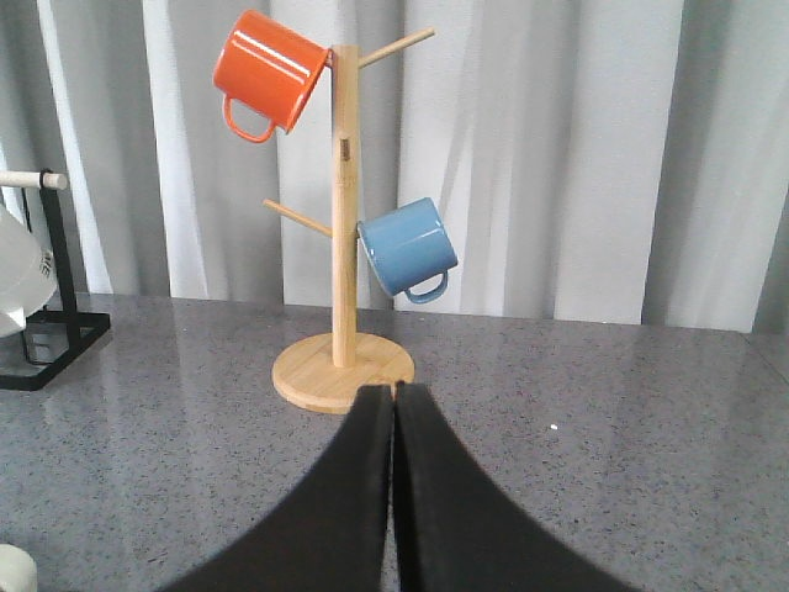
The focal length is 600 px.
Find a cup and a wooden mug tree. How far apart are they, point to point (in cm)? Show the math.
Cup: at (269, 68), depth ~ 43.7 cm
Wooden mug tree: at (318, 373), depth ~ 54.4 cm
Gap across the image ~ 23.7 cm
Depth gap = 54.4 - 43.7 = 10.7 cm
Straight-line distance = sqrt(gap across the image**2 + depth gap**2) = sqrt(23.7**2 + 10.7**2) = 26.0 cm
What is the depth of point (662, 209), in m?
0.642
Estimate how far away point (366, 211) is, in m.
0.679
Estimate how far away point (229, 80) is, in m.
0.447
